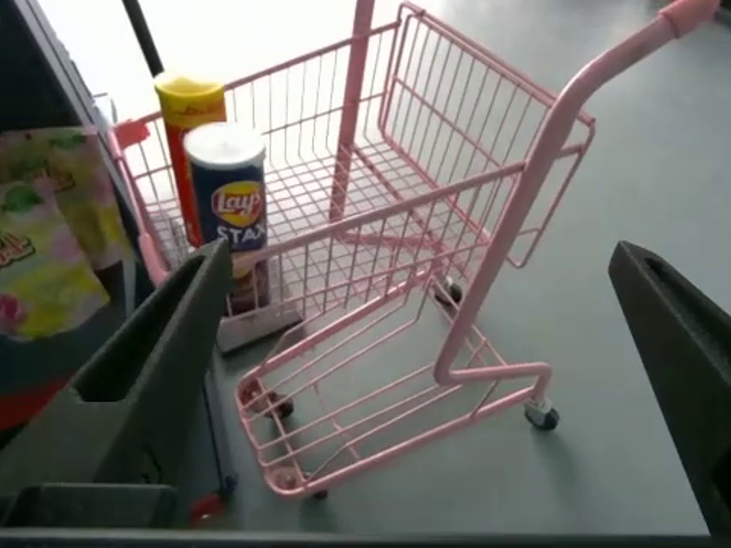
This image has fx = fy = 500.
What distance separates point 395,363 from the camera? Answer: 1.23 m.
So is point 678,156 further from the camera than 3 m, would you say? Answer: Nope.
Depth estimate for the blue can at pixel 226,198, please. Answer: 0.44 m.
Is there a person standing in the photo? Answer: No, there isn't.
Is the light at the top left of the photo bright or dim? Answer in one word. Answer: Bright
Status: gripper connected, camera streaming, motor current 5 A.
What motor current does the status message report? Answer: The reported motor current is 5 A.
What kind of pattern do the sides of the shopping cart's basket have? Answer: A wire grid
